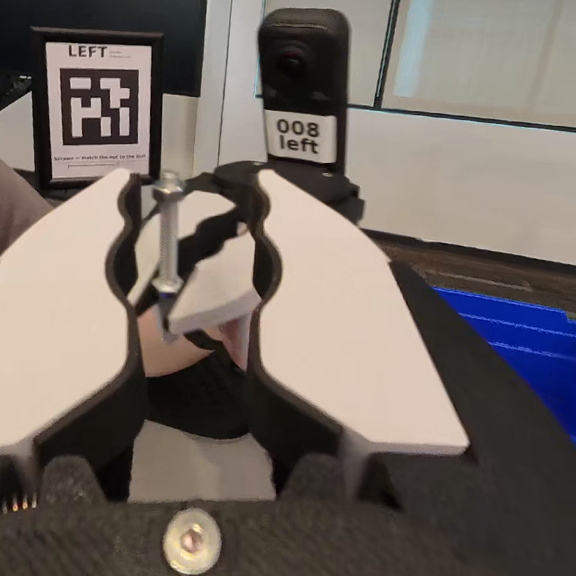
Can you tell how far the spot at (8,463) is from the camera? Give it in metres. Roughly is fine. Depth: 0.06 m.
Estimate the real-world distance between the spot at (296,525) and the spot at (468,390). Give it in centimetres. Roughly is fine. Just about 3 cm.
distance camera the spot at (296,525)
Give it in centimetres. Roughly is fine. That's 6 cm.
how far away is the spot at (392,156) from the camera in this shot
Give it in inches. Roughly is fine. About 112 in.
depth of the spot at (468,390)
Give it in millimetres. 80 mm or so.
